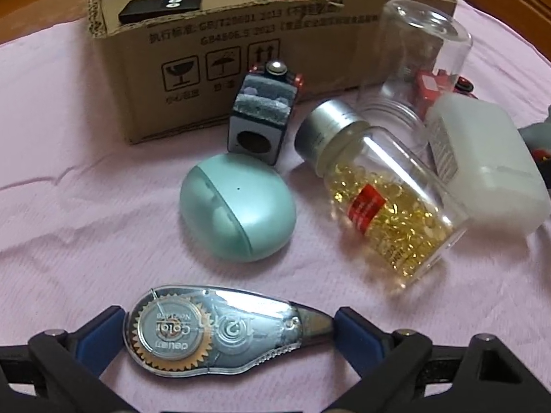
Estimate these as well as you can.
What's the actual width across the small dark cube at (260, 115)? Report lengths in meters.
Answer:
Around 0.03 m
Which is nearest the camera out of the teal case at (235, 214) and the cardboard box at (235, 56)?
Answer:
The teal case
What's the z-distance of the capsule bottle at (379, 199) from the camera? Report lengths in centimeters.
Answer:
Around 15 cm
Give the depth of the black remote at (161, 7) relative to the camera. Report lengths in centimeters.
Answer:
Around 26 cm
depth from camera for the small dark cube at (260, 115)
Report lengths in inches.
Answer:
Around 6 in
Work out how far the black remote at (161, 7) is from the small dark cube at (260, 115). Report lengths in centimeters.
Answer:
Around 18 cm
